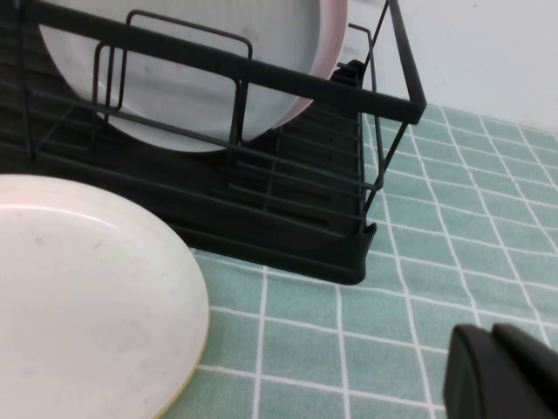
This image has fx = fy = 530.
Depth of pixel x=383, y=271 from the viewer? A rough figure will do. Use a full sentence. From where the picture was taken, pixel x=383, y=271 is about 35 centimeters away.
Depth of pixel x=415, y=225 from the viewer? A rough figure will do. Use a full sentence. From where the picture was taken, pixel x=415, y=225 is about 40 centimeters away.
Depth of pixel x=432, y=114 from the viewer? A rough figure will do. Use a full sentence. From where the picture was taken, pixel x=432, y=114 is about 55 centimeters away.
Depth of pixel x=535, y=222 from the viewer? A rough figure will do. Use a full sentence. From where the picture was taken, pixel x=535, y=222 is about 44 centimeters away.
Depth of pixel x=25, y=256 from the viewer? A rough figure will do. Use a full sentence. From where the picture was taken, pixel x=25, y=256 is about 29 centimeters away.
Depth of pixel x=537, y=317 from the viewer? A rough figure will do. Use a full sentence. From where the picture was taken, pixel x=537, y=317 is about 35 centimeters away.
